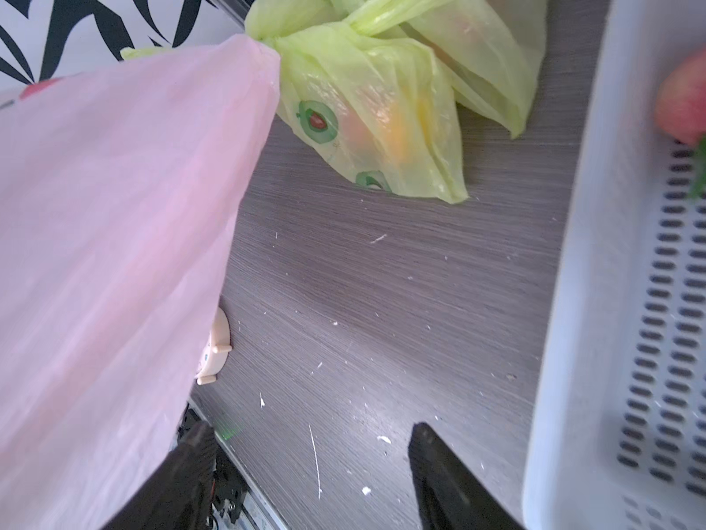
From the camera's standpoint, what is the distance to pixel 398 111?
24.3 cm

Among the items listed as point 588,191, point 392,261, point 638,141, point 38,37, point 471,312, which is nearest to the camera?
point 588,191

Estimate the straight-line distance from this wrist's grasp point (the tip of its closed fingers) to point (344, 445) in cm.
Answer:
30.9

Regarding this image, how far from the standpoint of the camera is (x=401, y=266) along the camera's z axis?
35.3 cm

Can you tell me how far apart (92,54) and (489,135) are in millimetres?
622

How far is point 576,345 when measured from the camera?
179 mm

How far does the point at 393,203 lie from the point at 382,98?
0.14 metres

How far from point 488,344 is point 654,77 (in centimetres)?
21.0

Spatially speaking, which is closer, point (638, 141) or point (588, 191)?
point (588, 191)

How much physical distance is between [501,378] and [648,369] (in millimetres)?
94

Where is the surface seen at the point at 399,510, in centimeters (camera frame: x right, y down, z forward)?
(4.7, 24.0, 31.6)

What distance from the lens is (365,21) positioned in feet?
0.75

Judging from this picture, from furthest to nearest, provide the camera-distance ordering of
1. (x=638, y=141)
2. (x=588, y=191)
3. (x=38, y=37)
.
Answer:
(x=38, y=37) > (x=638, y=141) > (x=588, y=191)

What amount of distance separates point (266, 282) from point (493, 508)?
447 millimetres

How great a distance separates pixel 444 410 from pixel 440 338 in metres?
0.07

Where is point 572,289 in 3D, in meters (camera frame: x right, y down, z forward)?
(0.122, 0.013, 0.182)

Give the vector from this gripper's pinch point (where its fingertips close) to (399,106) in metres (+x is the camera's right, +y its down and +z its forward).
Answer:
(0.046, -0.168, 0.145)

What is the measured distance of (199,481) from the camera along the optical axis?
0.07 m

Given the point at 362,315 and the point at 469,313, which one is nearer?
the point at 469,313

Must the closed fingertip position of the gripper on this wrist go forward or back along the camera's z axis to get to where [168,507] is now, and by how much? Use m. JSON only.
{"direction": "back", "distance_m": 0.033}

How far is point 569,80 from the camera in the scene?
0.29 m

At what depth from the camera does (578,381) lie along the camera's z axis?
0.603 ft

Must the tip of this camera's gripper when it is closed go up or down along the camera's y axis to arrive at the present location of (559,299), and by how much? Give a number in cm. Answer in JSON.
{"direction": "up", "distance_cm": 3.3}

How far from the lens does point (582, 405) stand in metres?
0.21

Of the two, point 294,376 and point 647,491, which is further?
point 294,376

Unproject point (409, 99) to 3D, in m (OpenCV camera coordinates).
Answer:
(0.043, -0.123, 0.243)

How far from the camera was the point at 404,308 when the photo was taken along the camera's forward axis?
1.126 feet
